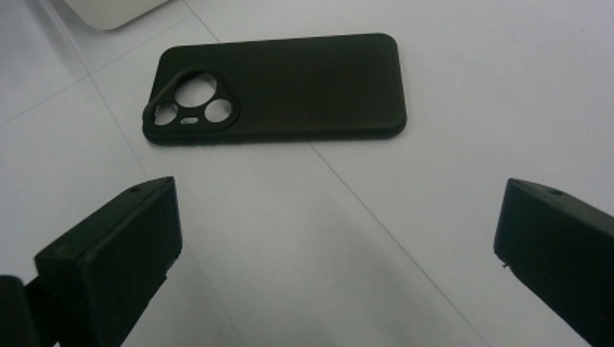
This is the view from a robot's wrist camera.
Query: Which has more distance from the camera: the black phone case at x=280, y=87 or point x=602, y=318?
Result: black phone case at x=280, y=87
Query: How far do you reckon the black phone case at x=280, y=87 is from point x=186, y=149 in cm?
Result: 7.2
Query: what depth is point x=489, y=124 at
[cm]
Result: 19.1
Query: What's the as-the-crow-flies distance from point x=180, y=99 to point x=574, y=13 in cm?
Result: 27.5
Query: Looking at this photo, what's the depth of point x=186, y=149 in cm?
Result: 20.5
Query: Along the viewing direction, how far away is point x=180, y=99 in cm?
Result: 21.4
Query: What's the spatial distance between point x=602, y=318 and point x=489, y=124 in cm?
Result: 14.8
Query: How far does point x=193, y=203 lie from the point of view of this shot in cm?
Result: 19.0
